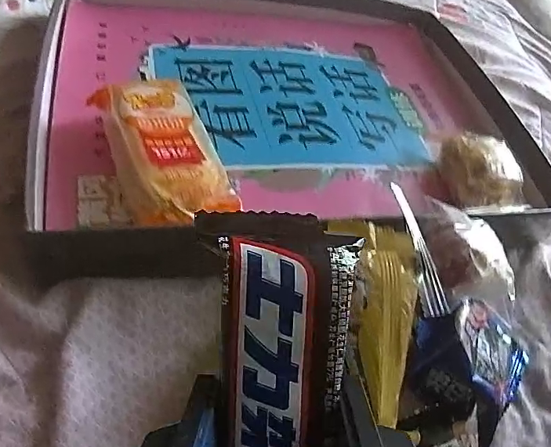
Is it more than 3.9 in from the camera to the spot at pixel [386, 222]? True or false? True.
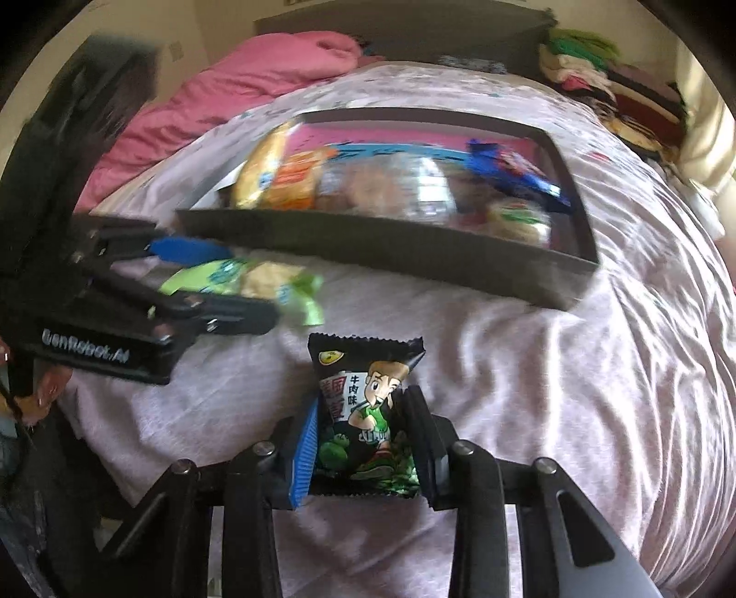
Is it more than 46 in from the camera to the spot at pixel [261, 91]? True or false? False.
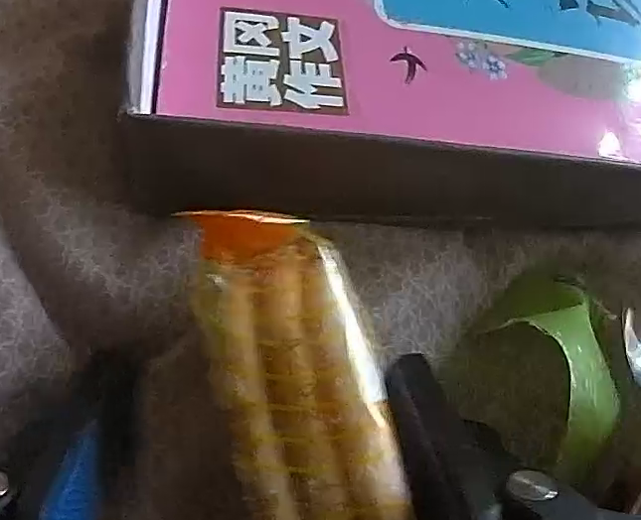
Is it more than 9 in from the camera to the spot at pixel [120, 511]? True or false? False.
